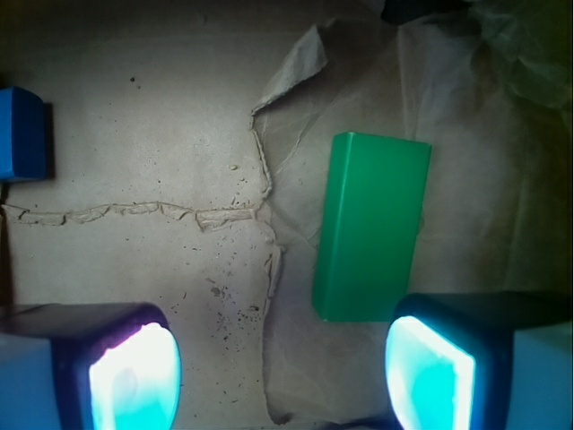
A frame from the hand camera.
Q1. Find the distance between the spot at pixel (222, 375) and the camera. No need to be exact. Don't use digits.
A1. One hundred twelve millimetres.

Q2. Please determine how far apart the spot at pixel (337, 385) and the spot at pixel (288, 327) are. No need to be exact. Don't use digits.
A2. Thirty-one millimetres.

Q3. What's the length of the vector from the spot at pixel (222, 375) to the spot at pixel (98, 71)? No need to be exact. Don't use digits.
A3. One hundred twenty-four millimetres.

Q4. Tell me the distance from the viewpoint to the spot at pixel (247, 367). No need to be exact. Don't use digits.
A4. One hundred thirteen millimetres.

